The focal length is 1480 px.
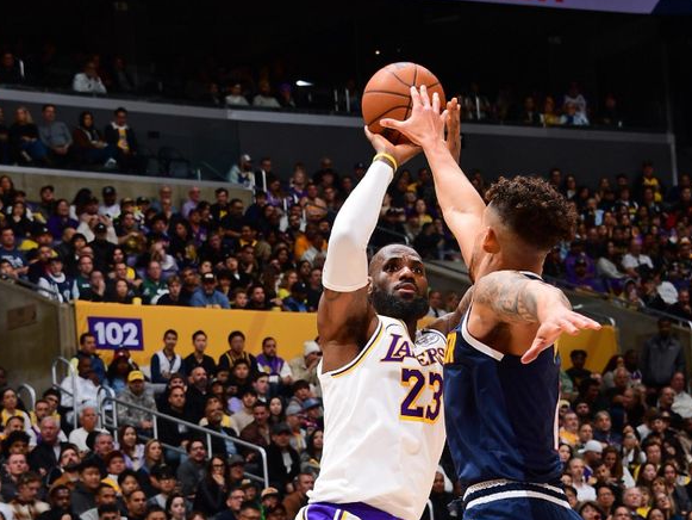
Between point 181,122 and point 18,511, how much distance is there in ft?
41.5

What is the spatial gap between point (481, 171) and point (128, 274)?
1042cm

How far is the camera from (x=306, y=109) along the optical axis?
2565 centimetres

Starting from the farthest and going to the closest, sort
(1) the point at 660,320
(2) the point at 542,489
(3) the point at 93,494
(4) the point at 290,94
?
(4) the point at 290,94 → (1) the point at 660,320 → (3) the point at 93,494 → (2) the point at 542,489

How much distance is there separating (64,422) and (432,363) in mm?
9354

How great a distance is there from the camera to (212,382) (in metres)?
15.3

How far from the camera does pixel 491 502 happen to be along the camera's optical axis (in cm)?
482

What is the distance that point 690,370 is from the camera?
2101 cm

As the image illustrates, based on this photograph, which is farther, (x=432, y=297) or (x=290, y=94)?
(x=290, y=94)

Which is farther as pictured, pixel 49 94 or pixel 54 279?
pixel 49 94

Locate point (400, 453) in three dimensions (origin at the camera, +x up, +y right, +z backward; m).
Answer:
(-0.74, 0.21, -5.68)

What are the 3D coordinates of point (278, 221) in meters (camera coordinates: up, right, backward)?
(0.52, -0.91, -19.95)

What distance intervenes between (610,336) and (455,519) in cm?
768

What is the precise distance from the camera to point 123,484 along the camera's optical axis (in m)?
12.5

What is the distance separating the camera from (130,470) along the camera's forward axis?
42.5 feet

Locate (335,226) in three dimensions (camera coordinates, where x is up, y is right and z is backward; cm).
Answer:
(13, -4, -564)

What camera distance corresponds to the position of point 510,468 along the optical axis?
4814mm

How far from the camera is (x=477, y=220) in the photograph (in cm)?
546

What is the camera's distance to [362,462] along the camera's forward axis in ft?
18.6

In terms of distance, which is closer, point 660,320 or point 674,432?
point 674,432

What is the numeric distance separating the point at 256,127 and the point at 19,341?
336 inches

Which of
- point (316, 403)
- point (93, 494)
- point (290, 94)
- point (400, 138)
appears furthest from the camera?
point (290, 94)

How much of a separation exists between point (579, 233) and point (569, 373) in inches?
159
